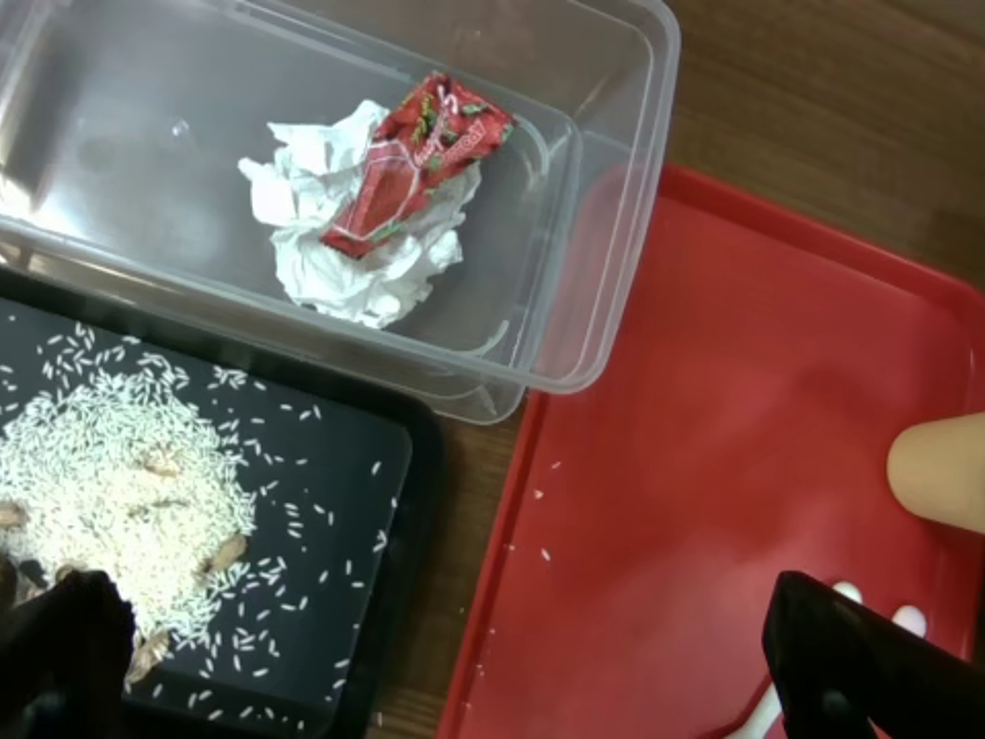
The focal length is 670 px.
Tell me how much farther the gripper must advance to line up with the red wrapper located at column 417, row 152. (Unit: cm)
28.1cm

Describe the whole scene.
A clear plastic container holding crumpled white paper and a shiny packet sits on a wooden surface, next to a black tray and a red tray. The black tray has a pile of white grains with some brown bits in it, and the red tray holds a tan object and a white object that is partly hidden. Two dark gripper fingers show at the bottom of the picture.

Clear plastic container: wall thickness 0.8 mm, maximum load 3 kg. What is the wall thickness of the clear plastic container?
The wall thickness of the clear plastic container is 0.8 mm.

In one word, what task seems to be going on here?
Sorting

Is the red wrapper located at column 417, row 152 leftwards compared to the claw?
Yes

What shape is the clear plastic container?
Rectangular with rounded corners

